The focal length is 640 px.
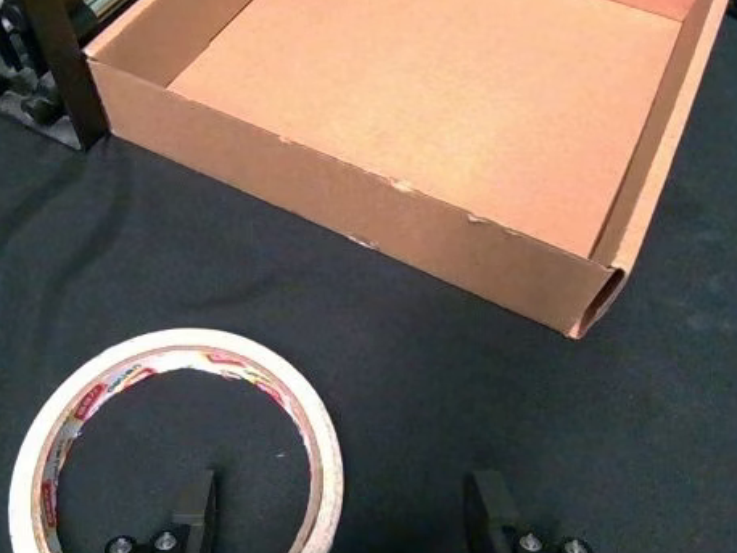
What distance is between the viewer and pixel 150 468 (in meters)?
0.18

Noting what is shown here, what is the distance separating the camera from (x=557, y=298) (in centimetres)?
20.3

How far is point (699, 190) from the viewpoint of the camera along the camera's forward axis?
25.6 centimetres

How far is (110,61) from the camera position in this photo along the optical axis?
233 millimetres

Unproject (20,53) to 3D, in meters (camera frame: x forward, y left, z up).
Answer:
(0.247, 0.140, 0.090)

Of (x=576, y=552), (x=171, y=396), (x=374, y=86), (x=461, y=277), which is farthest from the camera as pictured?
(x=374, y=86)

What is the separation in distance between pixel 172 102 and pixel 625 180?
0.563 ft

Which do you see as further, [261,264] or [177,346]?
[261,264]

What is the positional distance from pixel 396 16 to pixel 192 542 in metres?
0.25

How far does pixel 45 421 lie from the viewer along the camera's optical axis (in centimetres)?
17.7

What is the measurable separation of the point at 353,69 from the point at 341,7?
0.154 ft

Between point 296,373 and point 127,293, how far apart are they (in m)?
0.07

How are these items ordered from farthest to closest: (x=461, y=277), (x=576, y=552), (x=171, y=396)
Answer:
1. (x=461, y=277)
2. (x=171, y=396)
3. (x=576, y=552)

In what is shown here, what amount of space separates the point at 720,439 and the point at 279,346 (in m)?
0.14

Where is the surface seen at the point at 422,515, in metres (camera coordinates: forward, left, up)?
(0.179, -0.015, -0.068)

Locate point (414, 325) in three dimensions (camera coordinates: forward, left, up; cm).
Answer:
(21.3, -1.5, -1.7)

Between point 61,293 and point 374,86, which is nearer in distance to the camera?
point 61,293

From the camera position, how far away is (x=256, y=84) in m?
0.28

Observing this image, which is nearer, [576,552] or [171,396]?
[576,552]

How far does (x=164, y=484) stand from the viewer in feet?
0.58

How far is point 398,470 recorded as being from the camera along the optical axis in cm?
18.5

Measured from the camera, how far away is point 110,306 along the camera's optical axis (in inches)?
8.27

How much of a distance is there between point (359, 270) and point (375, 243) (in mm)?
11
